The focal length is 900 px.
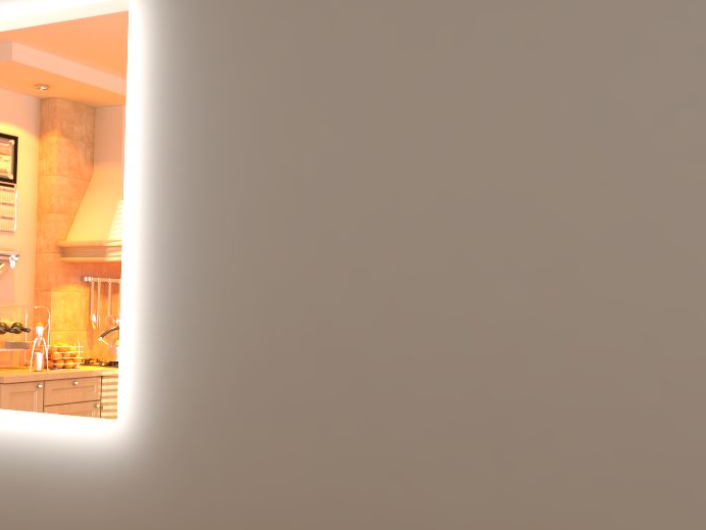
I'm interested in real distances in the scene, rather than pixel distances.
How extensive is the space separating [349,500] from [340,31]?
4.27 feet

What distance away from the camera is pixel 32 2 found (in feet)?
10.3

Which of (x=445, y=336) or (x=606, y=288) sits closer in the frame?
(x=606, y=288)

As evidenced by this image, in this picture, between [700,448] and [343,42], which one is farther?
[343,42]

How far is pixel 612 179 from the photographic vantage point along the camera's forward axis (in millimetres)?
2167

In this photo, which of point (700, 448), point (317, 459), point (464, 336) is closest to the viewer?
point (700, 448)

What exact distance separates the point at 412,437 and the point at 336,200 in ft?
2.25

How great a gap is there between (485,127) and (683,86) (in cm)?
50

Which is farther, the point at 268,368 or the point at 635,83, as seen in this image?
the point at 268,368

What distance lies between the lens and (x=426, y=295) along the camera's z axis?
239 centimetres

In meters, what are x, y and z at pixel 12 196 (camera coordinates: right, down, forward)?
(-2.13, -0.43, 5.80)

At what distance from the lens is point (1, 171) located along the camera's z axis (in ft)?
18.8

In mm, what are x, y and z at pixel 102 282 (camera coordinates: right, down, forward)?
(-1706, 119, 6267)

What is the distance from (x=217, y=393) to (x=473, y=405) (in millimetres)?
808

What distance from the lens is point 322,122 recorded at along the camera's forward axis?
2.57 meters

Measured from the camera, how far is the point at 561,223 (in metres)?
2.22

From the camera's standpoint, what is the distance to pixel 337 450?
8.17ft

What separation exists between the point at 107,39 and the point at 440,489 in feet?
11.6

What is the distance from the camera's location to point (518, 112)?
2.29 meters

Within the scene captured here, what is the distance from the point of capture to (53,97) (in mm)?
5944

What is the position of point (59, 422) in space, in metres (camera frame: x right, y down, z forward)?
(-0.95, 0.51, 2.99)

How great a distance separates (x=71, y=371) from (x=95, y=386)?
0.21 metres

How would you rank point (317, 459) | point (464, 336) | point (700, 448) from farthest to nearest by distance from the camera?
1. point (317, 459)
2. point (464, 336)
3. point (700, 448)
